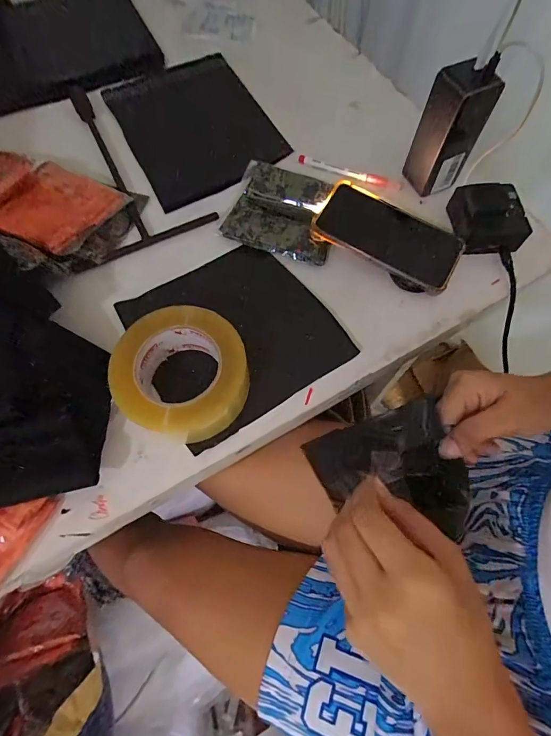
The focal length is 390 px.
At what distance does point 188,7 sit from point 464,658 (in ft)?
3.088

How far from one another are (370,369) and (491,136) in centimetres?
29.0

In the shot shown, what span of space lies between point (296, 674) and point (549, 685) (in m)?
0.184

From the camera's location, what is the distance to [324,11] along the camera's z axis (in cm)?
105.1

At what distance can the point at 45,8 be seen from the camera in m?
0.631

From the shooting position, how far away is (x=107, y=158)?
514 millimetres

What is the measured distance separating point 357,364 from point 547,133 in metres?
0.351

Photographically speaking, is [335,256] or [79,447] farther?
[335,256]

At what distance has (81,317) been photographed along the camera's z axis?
0.412 m

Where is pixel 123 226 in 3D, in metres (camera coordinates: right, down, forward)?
(-0.187, -0.174, 0.476)

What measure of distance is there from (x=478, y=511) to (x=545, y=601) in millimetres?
82

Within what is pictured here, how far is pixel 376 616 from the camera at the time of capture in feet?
0.628

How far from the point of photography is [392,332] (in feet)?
1.420

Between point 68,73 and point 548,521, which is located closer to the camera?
point 548,521

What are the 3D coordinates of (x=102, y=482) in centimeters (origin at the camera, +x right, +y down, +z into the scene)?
(-16.3, 10.7, 36.5)

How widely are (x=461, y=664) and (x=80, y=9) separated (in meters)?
0.956

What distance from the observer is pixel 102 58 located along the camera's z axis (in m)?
0.625

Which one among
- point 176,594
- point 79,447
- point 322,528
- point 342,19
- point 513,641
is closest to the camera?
point 513,641

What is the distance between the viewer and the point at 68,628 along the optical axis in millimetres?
661

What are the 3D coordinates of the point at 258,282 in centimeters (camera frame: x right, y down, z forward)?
(-2.0, -10.0, 45.2)

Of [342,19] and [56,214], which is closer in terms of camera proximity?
[56,214]

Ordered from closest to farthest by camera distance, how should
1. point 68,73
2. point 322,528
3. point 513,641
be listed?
point 513,641, point 322,528, point 68,73

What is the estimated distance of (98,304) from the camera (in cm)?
43.6
